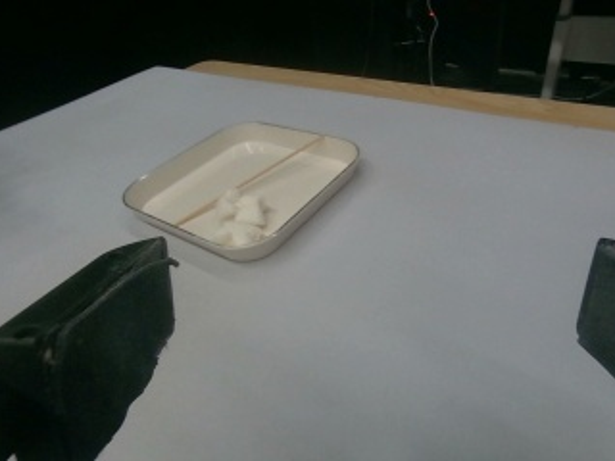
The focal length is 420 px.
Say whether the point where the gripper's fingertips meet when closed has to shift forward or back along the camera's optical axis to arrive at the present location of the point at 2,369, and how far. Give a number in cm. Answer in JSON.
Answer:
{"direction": "back", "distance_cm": 5.5}

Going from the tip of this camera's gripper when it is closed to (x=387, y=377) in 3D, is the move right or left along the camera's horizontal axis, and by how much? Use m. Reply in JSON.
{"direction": "right", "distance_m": 0.023}

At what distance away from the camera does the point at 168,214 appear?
0.33m

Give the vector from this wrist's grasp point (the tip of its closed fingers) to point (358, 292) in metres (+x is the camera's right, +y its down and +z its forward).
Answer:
(0.014, 0.030, 0.130)

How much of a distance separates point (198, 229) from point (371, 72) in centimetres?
150.2

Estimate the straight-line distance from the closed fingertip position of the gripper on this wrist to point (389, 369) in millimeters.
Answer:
110

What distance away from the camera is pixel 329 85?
0.56m

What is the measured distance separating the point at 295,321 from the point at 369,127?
23.5cm

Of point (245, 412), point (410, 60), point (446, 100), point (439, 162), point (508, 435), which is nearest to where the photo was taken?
point (508, 435)

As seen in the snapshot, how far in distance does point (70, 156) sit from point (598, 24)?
164.0 cm

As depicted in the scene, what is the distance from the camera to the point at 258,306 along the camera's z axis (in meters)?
0.24

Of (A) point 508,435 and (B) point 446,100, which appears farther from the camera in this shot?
(B) point 446,100

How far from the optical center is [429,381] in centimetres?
19.2

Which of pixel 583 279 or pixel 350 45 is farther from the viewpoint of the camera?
pixel 350 45

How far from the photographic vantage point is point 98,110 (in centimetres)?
55.3

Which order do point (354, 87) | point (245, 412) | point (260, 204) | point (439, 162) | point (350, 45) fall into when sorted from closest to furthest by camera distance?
1. point (245, 412)
2. point (260, 204)
3. point (439, 162)
4. point (354, 87)
5. point (350, 45)

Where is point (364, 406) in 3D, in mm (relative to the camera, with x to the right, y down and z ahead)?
(26, 80, 188)

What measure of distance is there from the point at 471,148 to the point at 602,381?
0.22 m

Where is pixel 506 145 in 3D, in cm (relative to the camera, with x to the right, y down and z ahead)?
(16.7, -7.2, 34.1)

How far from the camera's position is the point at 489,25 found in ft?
5.14

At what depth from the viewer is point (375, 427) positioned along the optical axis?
7.07 inches

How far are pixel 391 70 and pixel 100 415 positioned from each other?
1836mm

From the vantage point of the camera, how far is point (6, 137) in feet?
1.73

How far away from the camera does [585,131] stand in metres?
0.34

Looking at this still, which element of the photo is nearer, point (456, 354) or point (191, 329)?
point (456, 354)

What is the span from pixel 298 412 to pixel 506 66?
2020mm

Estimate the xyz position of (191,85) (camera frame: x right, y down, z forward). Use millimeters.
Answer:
(-158, -199, 580)
